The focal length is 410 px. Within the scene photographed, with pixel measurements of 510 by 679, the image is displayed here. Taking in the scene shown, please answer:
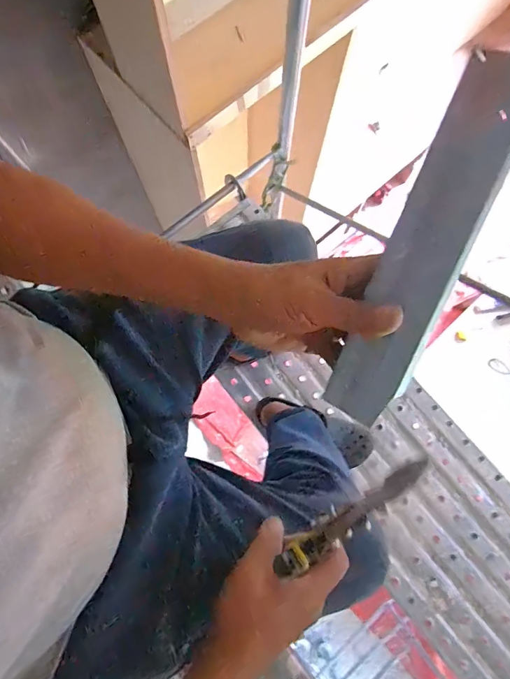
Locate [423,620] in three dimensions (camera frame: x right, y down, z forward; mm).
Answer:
(360, 600, 899)

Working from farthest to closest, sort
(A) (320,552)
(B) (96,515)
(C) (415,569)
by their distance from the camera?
(C) (415,569) > (A) (320,552) > (B) (96,515)

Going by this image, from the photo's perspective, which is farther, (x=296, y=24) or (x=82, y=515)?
(x=296, y=24)

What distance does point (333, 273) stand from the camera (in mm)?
302

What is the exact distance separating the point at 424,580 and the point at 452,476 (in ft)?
0.741

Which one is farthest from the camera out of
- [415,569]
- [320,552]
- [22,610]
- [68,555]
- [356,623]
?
[356,623]

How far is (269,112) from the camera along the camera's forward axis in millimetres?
1772

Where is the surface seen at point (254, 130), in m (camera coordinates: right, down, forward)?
(-0.002, -0.959, 1.844)

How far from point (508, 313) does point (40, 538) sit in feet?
8.582

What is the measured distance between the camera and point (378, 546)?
18.28 inches

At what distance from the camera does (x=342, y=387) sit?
304 millimetres

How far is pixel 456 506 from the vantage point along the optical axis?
91.4 cm

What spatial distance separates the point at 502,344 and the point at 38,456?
2.596 meters

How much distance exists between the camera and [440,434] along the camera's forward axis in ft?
3.154

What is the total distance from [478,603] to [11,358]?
102.8 cm

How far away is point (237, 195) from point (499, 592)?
1.109 m

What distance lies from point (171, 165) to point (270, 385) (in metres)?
0.717

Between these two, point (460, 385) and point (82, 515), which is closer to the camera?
point (82, 515)

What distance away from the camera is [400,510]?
912mm

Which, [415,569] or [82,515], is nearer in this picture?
[82,515]

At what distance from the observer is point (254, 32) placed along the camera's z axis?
1026 millimetres

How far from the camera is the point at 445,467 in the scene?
93.5 cm

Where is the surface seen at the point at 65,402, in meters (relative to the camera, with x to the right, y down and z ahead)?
(-0.143, 0.047, 0.313)
